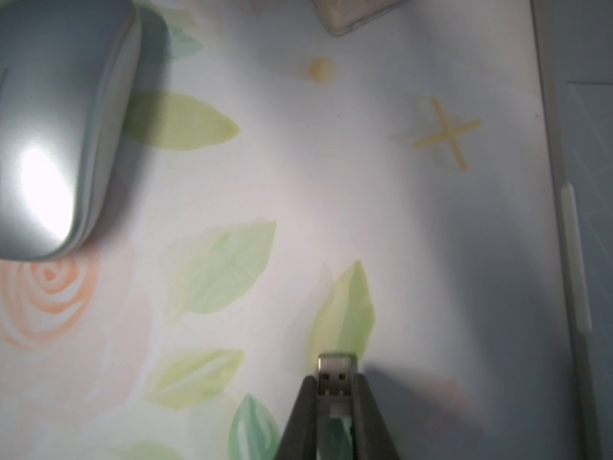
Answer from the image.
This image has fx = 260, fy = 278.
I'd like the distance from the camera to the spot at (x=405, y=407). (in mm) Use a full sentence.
Looking through the camera, the spot at (x=405, y=407) is about 95 mm away.
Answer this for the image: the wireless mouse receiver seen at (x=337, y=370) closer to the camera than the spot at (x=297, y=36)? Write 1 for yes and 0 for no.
1
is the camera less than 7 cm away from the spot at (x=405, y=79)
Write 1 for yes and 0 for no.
0
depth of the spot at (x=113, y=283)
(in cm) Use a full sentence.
From the viewpoint of this photo, the spot at (x=113, y=283) is 11.2 cm away.
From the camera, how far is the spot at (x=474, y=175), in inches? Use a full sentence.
The range from the camera to the spot at (x=474, y=175) is 4.3 in.
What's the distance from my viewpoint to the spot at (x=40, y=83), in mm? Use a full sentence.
The camera is separated from the spot at (x=40, y=83) by 106 mm.
